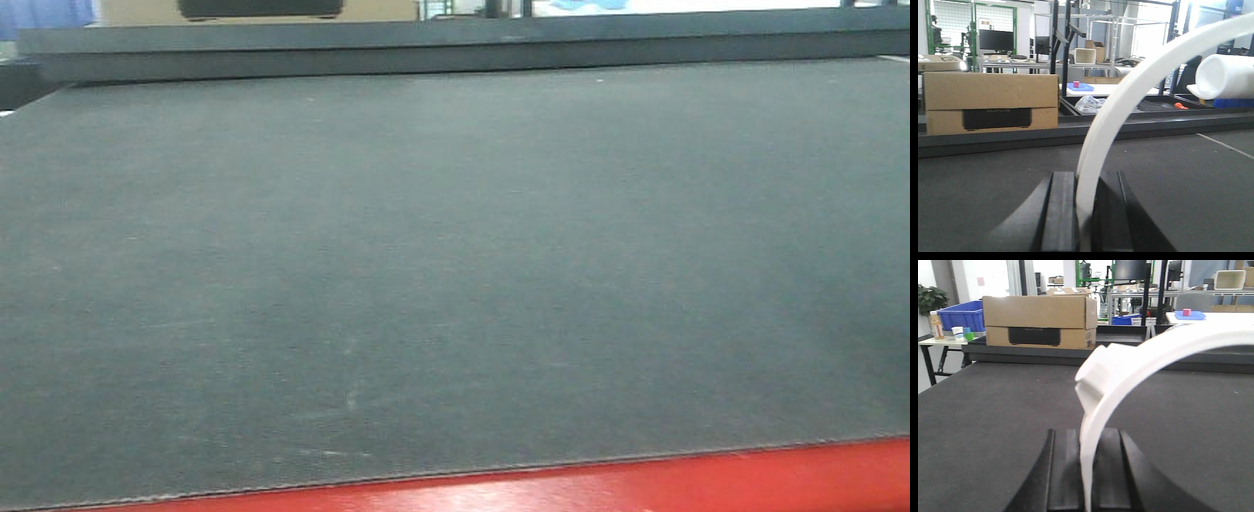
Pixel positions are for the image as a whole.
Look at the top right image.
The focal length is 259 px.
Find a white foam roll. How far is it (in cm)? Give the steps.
Pixel: (1227, 76)
Edges: (1220, 54), (1220, 99)
Size in pixels = 99 - 54 = 45 px
Physical size ≈ 29.4 cm
Distance from the camera = focal length · physical size / size in pixels = 259 · 29.4 / 45 = 169.2 cm
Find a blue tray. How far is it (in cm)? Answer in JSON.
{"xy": [1080, 87], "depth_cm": 240.8}
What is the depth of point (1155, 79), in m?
0.09
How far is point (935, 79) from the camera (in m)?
0.85
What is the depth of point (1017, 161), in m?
0.90
